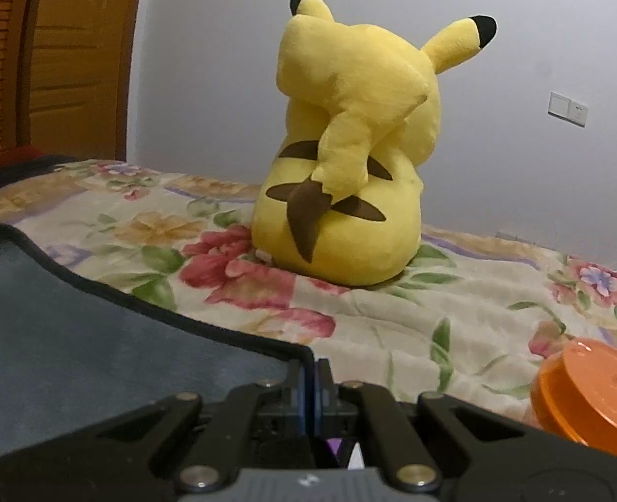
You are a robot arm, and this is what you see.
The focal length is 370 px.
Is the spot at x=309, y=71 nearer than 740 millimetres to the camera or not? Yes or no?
Yes.
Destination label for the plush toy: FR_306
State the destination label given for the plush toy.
The destination label for the plush toy is FR_306.
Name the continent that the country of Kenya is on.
Kenya is on the continent of Africa.
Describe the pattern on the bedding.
Large flowers and green leaves
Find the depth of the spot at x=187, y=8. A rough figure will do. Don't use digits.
One thousand three hundred sixty-five millimetres.
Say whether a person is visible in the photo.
No, there is no person visible in the photo.
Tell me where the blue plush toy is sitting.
The plush toy is yellow, not blue, and it is sitting on the bed.
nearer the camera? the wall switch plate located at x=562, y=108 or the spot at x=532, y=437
The spot at x=532, y=437.
